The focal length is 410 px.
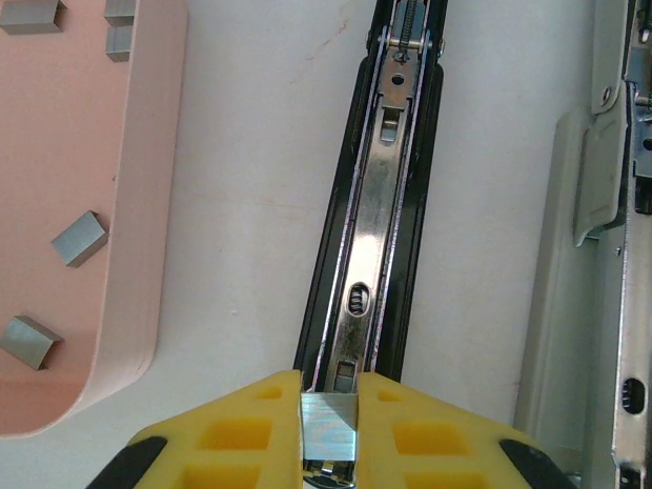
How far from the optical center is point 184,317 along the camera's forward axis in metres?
0.15

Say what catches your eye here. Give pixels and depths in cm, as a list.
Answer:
- shiny metal channel (375, 205): 12.4 cm
- silvery-white bar (638, 321): 10.9 cm

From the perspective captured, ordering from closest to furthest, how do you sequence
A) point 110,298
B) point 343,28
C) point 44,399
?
point 110,298, point 44,399, point 343,28

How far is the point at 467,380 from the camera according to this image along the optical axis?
0.14 m

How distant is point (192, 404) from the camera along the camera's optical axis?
14.7cm

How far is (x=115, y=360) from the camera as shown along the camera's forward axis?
118mm

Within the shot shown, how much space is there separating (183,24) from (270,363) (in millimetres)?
141

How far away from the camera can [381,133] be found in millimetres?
129

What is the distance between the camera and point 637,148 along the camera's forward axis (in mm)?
118

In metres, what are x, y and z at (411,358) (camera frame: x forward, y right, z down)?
(0.141, 0.029, 0.039)

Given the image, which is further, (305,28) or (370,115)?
(305,28)

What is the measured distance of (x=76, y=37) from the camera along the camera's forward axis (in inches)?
7.09

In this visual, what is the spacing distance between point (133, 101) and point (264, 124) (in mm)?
53

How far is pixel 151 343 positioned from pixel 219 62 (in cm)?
11.5

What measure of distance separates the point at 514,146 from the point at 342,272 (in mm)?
83

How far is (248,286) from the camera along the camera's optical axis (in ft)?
0.50

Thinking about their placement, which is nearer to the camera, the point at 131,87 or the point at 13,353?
the point at 131,87

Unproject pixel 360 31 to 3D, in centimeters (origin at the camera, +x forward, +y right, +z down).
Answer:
(16.7, 1.4, -8.6)
